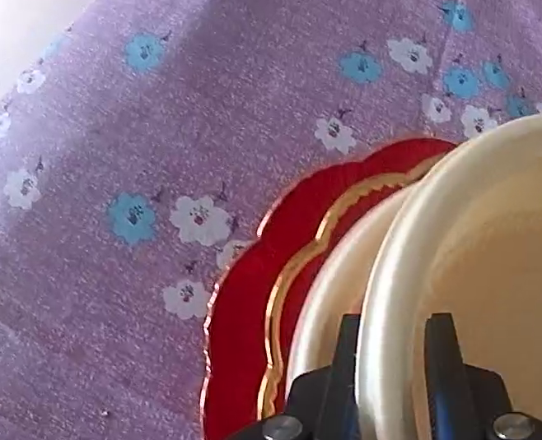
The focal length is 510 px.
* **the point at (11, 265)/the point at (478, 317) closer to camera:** The point at (478, 317).
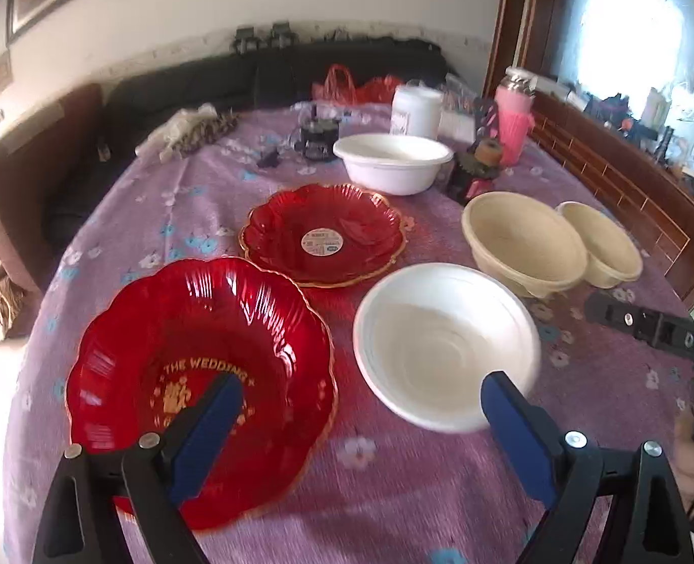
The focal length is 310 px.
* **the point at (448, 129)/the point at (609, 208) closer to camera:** The point at (448, 129).
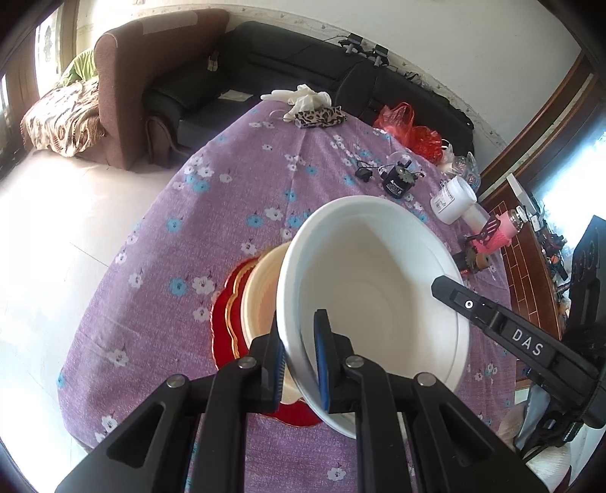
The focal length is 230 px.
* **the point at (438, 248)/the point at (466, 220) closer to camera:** The point at (438, 248).
